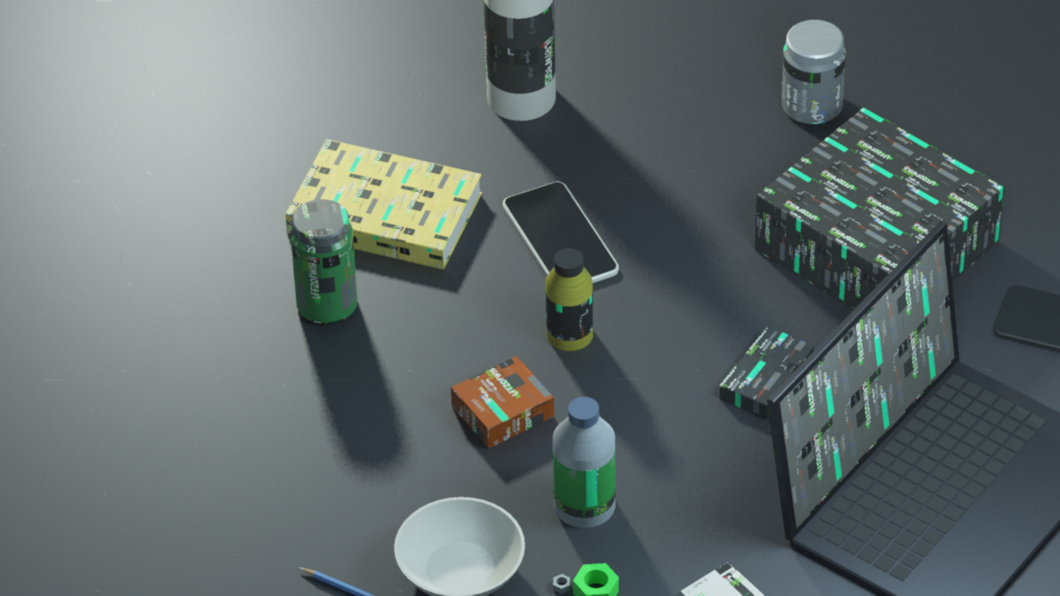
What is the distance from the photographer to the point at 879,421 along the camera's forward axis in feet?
12.801

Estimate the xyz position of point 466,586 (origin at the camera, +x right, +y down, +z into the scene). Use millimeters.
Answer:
(-62, 283, 3810)

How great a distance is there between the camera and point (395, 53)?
436.4 centimetres

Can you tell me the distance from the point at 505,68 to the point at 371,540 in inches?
24.84

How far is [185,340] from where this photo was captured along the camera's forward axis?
4056mm

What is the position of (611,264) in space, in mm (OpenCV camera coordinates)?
(86, -36, 4112)

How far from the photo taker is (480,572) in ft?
12.539

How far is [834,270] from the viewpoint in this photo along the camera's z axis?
13.303ft

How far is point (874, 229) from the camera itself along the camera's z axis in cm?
403.6

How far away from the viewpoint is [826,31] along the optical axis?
4.223 metres

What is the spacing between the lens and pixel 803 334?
404.7 centimetres

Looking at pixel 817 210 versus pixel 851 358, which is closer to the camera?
pixel 851 358

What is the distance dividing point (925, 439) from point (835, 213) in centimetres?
27.6

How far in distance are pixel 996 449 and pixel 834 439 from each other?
0.185 m

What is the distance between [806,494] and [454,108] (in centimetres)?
71.5
